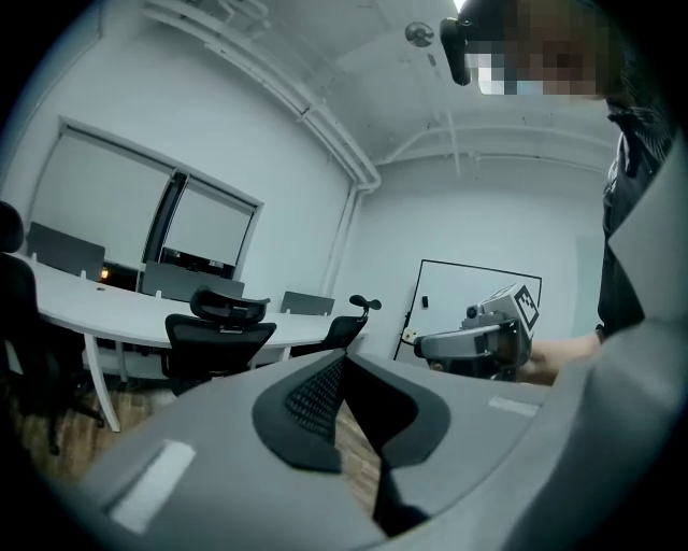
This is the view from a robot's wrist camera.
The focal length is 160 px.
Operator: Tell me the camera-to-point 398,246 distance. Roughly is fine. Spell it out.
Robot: two hundred five centimetres
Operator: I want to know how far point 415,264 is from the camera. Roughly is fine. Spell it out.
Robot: one hundred eighty-nine centimetres
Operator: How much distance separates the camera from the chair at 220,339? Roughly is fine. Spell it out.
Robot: fifty-eight centimetres
